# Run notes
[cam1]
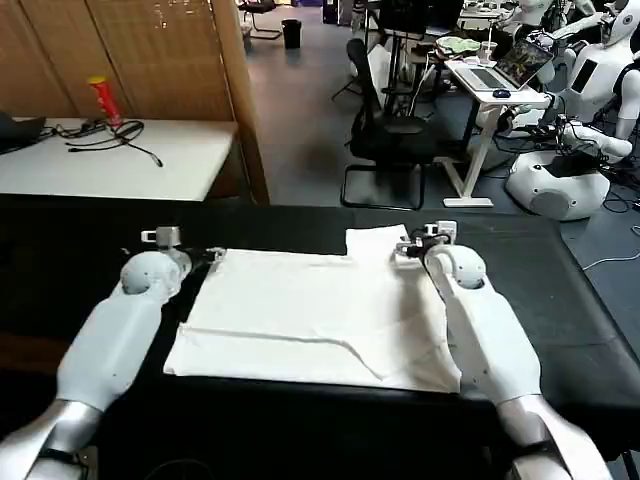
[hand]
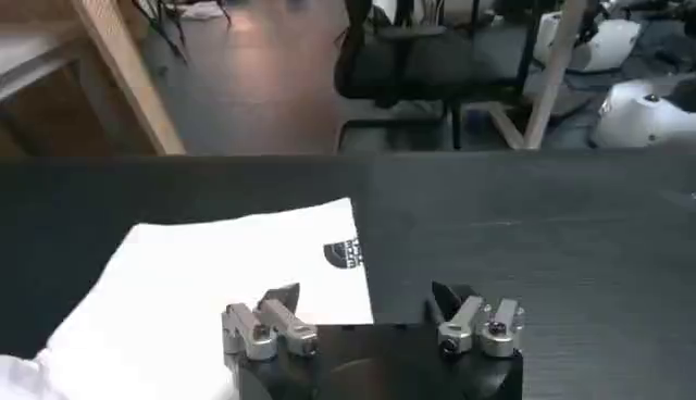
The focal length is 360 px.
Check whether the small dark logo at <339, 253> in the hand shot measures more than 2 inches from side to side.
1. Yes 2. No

2.

